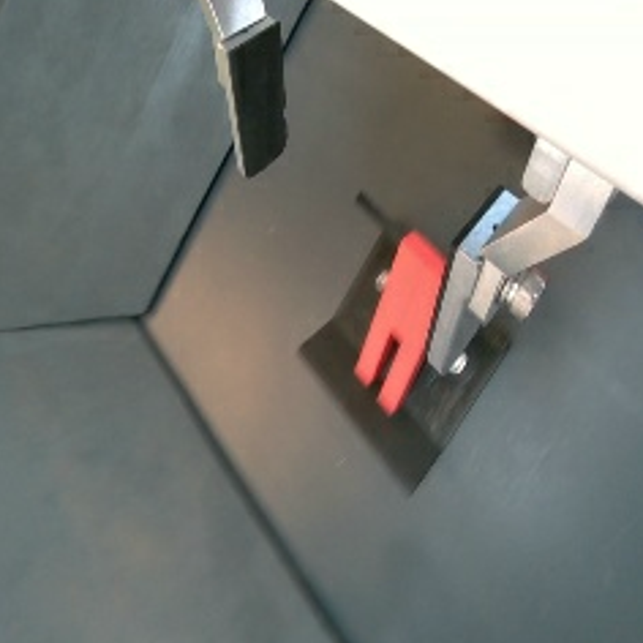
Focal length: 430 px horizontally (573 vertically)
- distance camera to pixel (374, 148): 36.1 cm
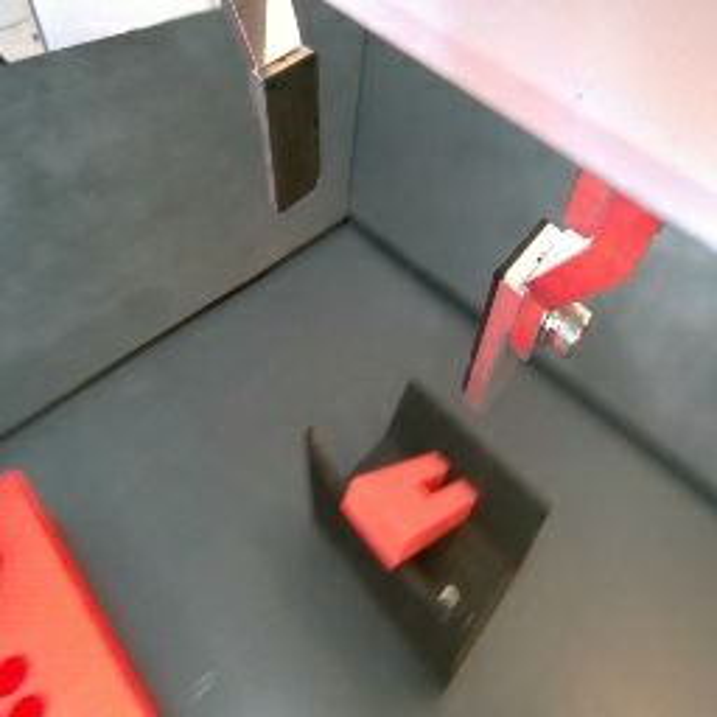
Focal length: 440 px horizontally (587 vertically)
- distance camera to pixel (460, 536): 30.2 cm
